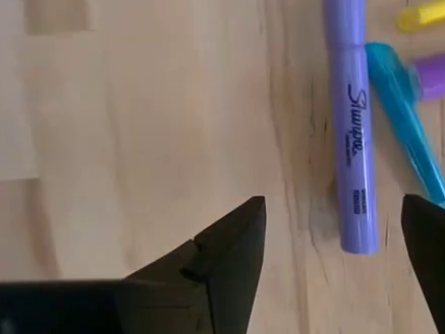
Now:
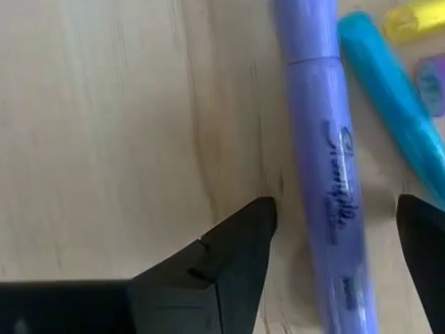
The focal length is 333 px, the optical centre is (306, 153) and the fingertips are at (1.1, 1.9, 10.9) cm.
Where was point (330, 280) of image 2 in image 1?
[345, 192]
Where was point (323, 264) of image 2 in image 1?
[342, 180]
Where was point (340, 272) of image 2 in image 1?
[352, 186]
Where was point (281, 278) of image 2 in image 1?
[322, 195]
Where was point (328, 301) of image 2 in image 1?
[345, 207]
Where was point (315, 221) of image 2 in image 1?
[339, 150]
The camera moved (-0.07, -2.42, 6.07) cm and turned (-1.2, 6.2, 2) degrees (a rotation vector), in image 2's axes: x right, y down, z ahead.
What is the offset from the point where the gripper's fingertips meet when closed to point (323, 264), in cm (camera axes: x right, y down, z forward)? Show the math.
Match in image 1: (342, 180)
Lens distortion: small
Corrected for the turn = (342, 180) rotated by (1.2, -6.2, -2) degrees = (307, 172)
Disparity in y = 172 - 264 = -92 px
Pixels from centre = 172 - 153 = 19 px
Depth = (focal length × move down - pixels from centre × move ahead) / disparity = (333 × (-2.42) - 19 × 6.07) / (-92) = (-805.86 - 115.33) / (-92) = -921.19 / (-92) = 10.0 cm
Right of the camera = (x - centre x) × depth / focal length = (323 - 306) × 10.0 / 333 = 0.5 cm
Down from the camera = (y - centre y) × depth / focal length = (264 - 153) × 10.0 / 333 = 3.3 cm
Offset = (right, down, depth) - fingertips = (0.5, 3.3, 10.0) - (1.1, 1.9, 10.9) = (-0.6, 1.4, -0.9) cm
Between the fingers? maybe
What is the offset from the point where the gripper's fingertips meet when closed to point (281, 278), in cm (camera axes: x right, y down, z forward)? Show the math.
Match in image 1: (322, 195)
Lens distortion: small
Corrected for the turn = (322, 195) rotated by (1.2, -6.2, -2) degrees = (287, 188)
Disparity in y = 188 - 278 = -90 px
Pixels from centre = 188 - 153 = 35 px
Depth = (focal length × move down - pixels from centre × move ahead) / disparity = (333 × (-2.42) - 35 × 6.07) / (-90) = (-805.86 - 212.45) / (-90) = -1018.31 / (-90) = 11.3 cm
Right of the camera = (x - centre x) × depth / focal length = (281 - 306) × 11.3 / 333 = -0.8 cm
Down from the camera = (y - centre y) × depth / focal length = (278 - 153) × 11.3 / 333 = 4.2 cm
Offset = (right, down, depth) - fingertips = (-0.8, 4.2, 11.3) - (1.1, 1.9, 10.9) = (-1.9, 2.3, 0.4) cm
Between the fingers? no
